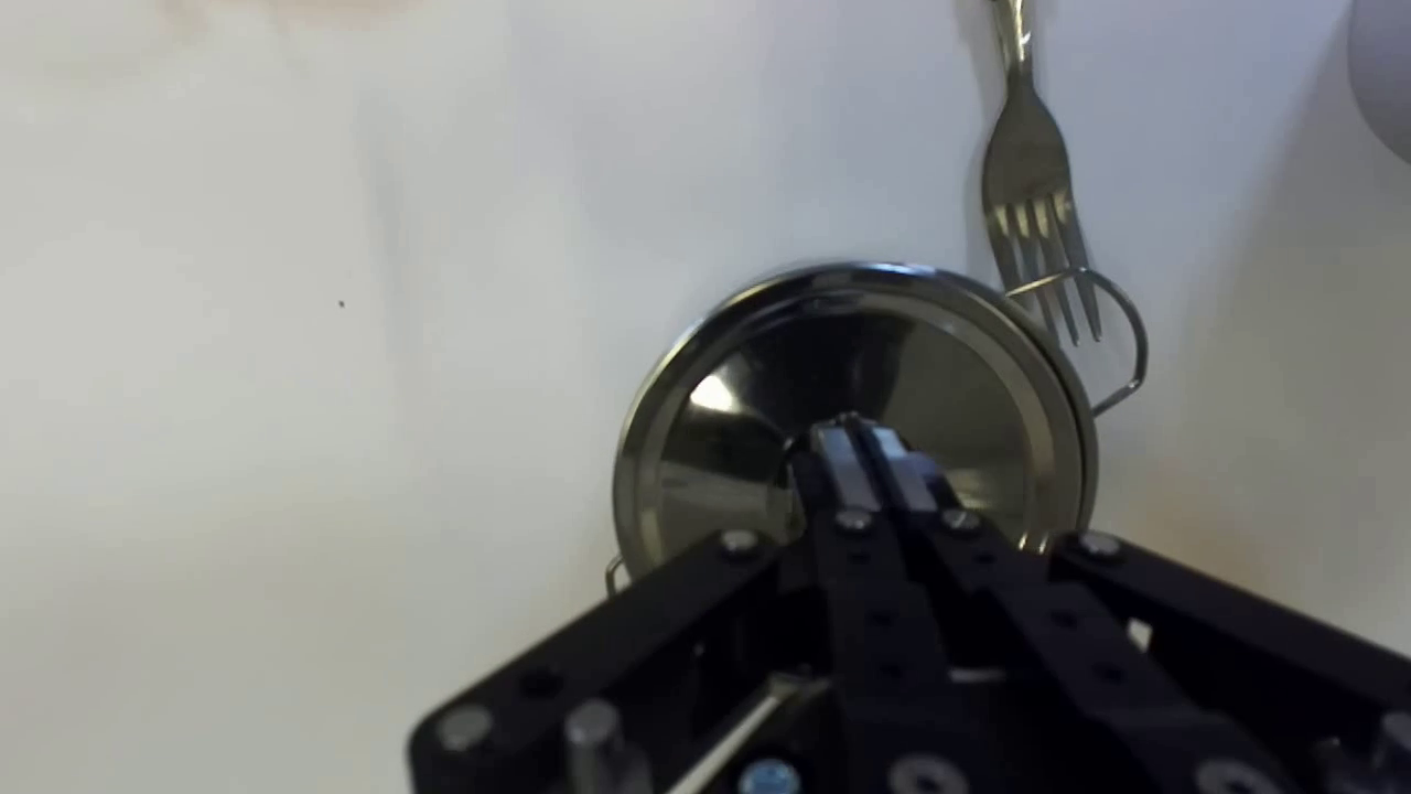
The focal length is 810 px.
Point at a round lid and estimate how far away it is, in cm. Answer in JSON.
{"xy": [894, 343], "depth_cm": 20.0}
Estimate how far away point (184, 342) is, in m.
0.233
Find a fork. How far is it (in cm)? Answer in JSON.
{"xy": [1026, 183], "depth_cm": 21.6}
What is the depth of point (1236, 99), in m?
0.214
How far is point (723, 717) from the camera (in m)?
0.119
